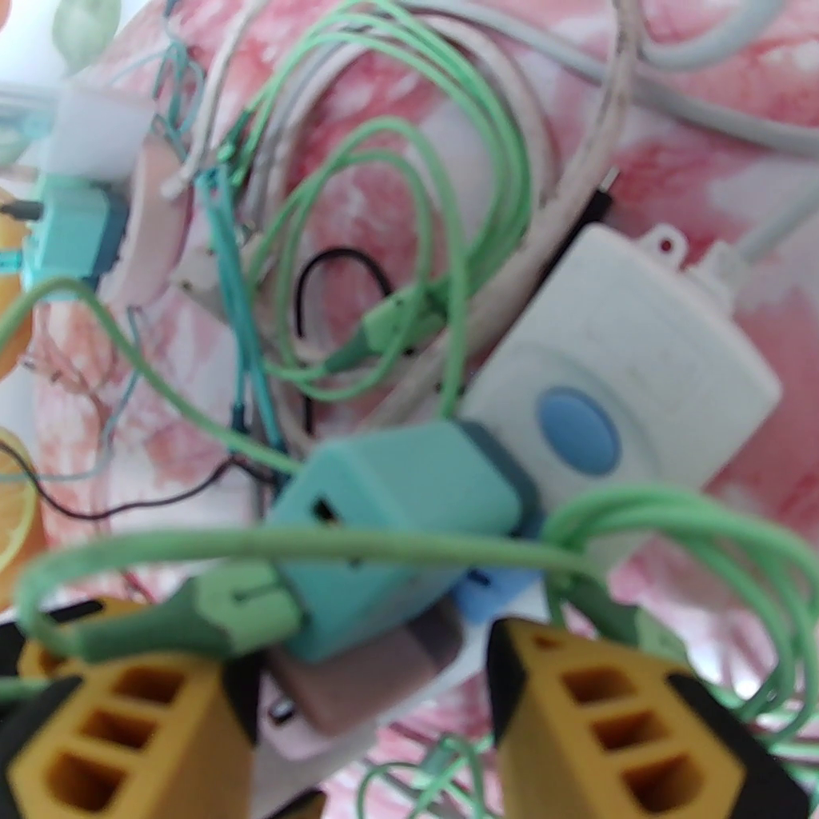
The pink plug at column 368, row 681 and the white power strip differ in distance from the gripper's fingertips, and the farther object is the white power strip.
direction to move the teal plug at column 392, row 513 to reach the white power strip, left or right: right
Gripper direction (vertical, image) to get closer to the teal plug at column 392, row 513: up.
